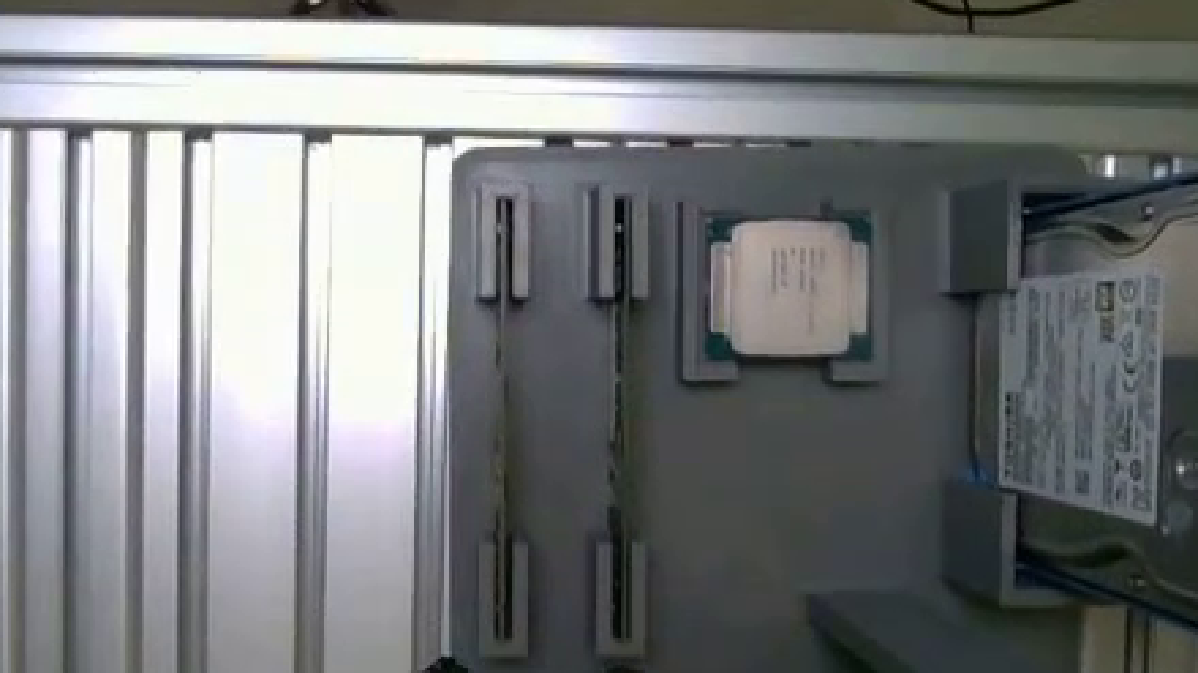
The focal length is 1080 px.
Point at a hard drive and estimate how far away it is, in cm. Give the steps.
Pixel: (1139, 374)
Edge pixels: (1143, 189), (1143, 606)
Size in pixels = 606 - 189 = 417 px
Actual size ~ 10.2 cm
Distance = focal length * actual size / size in pixels = 1080 * 10.2 / 417 = 26.4 cm
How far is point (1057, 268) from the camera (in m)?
0.29
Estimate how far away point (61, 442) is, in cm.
35.1
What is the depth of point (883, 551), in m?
0.34
